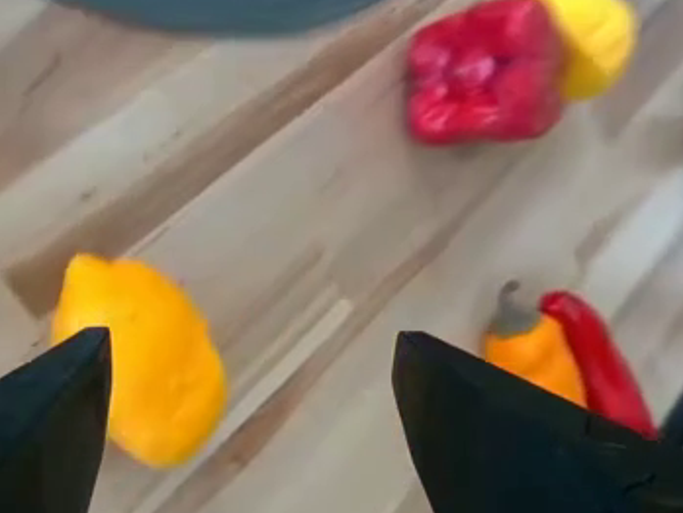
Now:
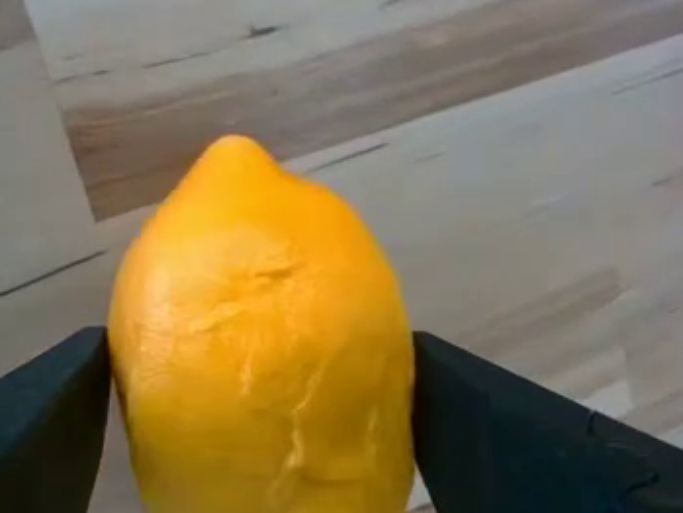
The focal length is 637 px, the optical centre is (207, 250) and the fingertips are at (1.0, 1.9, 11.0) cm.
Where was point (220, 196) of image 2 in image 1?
[84, 289]
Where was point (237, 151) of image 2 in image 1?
[83, 262]
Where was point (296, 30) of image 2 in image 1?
[105, 188]
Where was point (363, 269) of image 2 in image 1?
[169, 302]
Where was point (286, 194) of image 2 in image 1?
[117, 276]
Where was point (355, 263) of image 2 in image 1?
[164, 301]
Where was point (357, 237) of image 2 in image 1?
[161, 286]
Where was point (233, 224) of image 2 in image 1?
[96, 300]
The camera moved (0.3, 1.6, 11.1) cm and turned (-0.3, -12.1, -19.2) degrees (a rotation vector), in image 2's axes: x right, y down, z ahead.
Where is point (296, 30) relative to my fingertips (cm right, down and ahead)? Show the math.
Same point in image 1: (105, 188)
Lens distortion: small
Corrected for the turn = (105, 188) rotated by (0.3, 12.1, 19.2) degrees = (264, 178)
Parallax in y = 178 - 30 = 148 px
Pixels from centre = 178 - 250 = -72 px
Depth = (focal length × move down - pixels from centre × move ahead) / parallax = (637 × 1.6 - (-72) × 11.1) / 148 = (1019.2 - (-799.2)) / 148 = 1818.4 / 148 = 12.3 cm
Right of the camera = (x - centre x) × depth / focal length = (296 - 207) × 12.3 / 637 = 1.7 cm
Down from the camera = (y - centre y) × depth / focal length = (30 - 250) × 12.3 / 637 = -4.2 cm
Offset = (right, down, depth) - fingertips = (1.7, -4.2, 12.3) - (1.0, 1.9, 11.0) = (0.7, -6.1, 1.3) cm
Would closing now pinch that exact spot? no
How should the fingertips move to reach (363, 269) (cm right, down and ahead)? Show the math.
Same point in image 1: (169, 302)
Lens distortion: small
Corrected for the turn = (169, 302) rotated by (0.3, 12.1, 19.2) degrees = (287, 306)
Parallax in x = 287 - 363 = -76 px
Pixels from centre = 287 - 207 = 80 px
Depth = (focal length × move right - pixels from centre × move ahead) / parallax = (637 × 0.3 - 80 × 11.1) / (-76) = (191.1 - 888) / (-76) = -696.9 / (-76) = 9.2 cm
Right of the camera = (x - centre x) × depth / focal length = (363 - 207) × 9.2 / 637 = 2.3 cm
Down from the camera = (y - centre y) × depth / focal length = (269 - 250) × 9.2 / 637 = 0.3 cm
Offset = (right, down, depth) - fingertips = (2.3, 0.3, 9.2) - (1.0, 1.9, 11.0) = (1.3, -1.6, -1.8) cm
Would closing now pinch that exact spot? no
